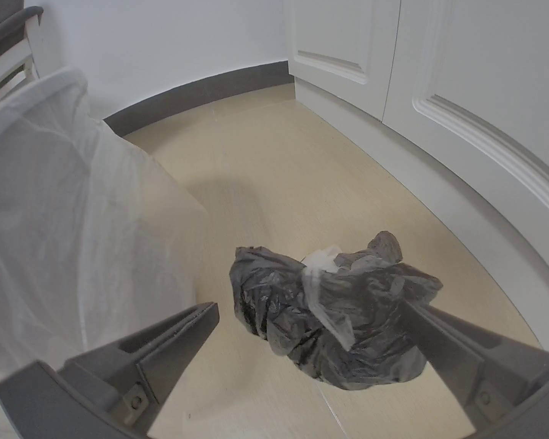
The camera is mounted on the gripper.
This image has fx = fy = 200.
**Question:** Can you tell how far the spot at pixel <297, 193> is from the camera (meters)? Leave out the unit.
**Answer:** 0.313

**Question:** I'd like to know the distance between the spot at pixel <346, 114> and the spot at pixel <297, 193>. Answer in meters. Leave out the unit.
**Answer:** 0.210

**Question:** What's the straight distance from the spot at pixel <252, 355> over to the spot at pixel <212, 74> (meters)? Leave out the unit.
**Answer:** 0.793

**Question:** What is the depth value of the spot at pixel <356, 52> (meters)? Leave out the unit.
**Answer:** 0.234

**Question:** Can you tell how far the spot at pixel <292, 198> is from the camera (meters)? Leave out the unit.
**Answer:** 0.309

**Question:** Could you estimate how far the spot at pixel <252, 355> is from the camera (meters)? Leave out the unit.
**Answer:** 0.186

